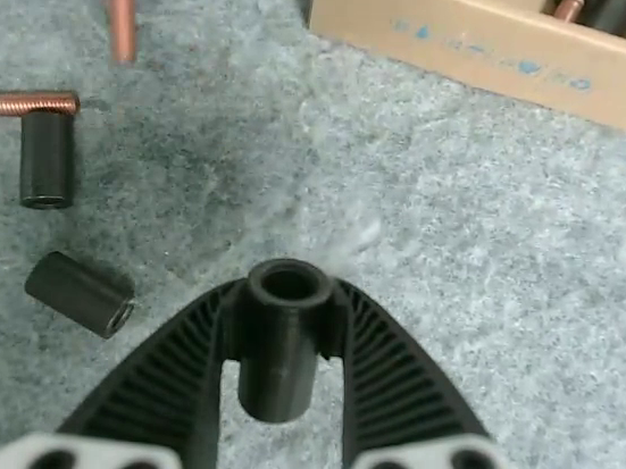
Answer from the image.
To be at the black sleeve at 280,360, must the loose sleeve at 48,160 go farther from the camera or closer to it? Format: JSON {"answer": "closer"}
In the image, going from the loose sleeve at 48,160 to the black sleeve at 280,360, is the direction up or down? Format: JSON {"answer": "down"}
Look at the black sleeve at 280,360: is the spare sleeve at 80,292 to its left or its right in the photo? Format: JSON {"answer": "left"}
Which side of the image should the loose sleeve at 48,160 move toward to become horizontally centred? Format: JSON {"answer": "right"}
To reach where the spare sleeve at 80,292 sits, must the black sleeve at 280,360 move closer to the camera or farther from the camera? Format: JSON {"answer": "farther"}
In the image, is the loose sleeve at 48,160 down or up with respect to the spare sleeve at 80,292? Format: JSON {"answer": "up"}
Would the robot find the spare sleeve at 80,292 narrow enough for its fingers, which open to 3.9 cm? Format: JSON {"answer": true}
